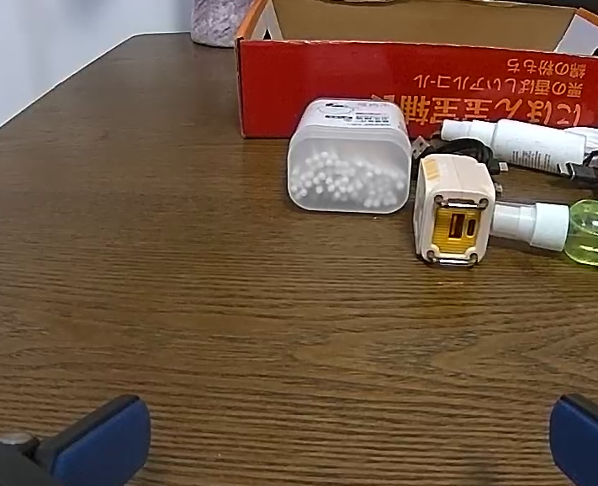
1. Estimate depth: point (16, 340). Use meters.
0.25
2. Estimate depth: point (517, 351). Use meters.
0.24
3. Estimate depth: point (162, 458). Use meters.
0.20
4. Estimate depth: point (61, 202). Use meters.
0.36
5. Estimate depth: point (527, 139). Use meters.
0.38
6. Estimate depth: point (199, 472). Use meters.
0.19
